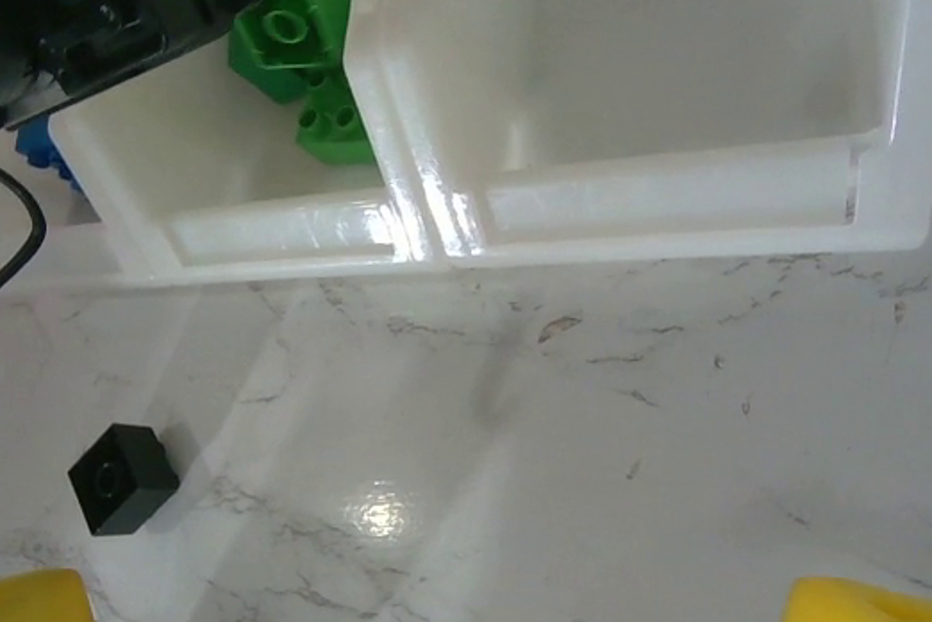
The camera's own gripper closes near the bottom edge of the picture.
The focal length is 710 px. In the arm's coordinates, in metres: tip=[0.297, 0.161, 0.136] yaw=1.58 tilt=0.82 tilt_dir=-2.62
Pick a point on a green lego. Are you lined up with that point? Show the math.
Green lego: pixel (295, 31)
Spot straight below the gripper: (639, 568)
Error right in the image ≈ -0.088 m
Error up in the image ≈ 0.171 m
Image right, in the arm's axes = (cos(yaw), sin(yaw)) = (cos(1.58), sin(1.58)) = (-0.009, 1.000)
Image up, in the arm's axes = (-sin(yaw), cos(yaw)) = (-1.000, -0.009)
Move = error right × image right + error up × image up = -0.088 × (-0.009, 1.000) + 0.171 × (-1.000, -0.009) = (-0.170, -0.090) m
New position = tip + move = (0.297, 0.161) + (-0.170, -0.090) = (0.127, 0.071) m
Length of the move = √((-0.170)² + (-0.090)²) = 0.192 m
Lined up (within 0.02 m)? 0.192 ≥ 0.02, so no
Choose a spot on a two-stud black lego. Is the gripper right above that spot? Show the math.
Two-stud black lego: pixel (124, 478)
Spot straight below the gripper: (639, 568)
Error right in the image ≈ -0.185 m
Error up in the image ≈ 0.028 m
Image right, in the arm's axes = (cos(yaw), sin(yaw)) = (cos(1.58), sin(1.58)) = (-0.009, 1.000)
Image up, in the arm's axes = (-sin(yaw), cos(yaw)) = (-1.000, -0.009)
Move = error right × image right + error up × image up = -0.185 × (-0.009, 1.000) + 0.028 × (-1.000, -0.009) = (-0.026, -0.185) m
New position = tip + move = (0.297, 0.161) + (-0.026, -0.185) = (0.271, -0.024) m
Length of the move = √((-0.026)² + (-0.185)²) = 0.187 m
Lined up (within 0.02 m)? 0.187 ≥ 0.02, so no
